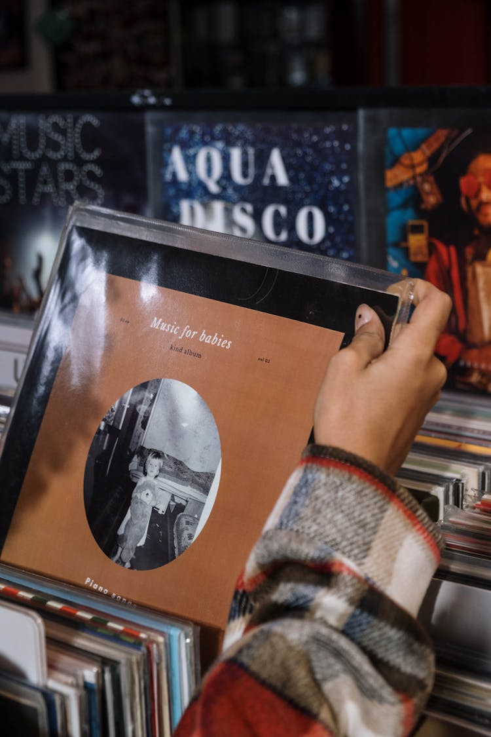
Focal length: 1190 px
the oval black and white photograph at (152, 473) physical width (m): 0.118
the oval black and white photograph at (152, 473) depth value (m): 1.062
the oval black and white photograph at (152, 473) maximum length (m): 0.172
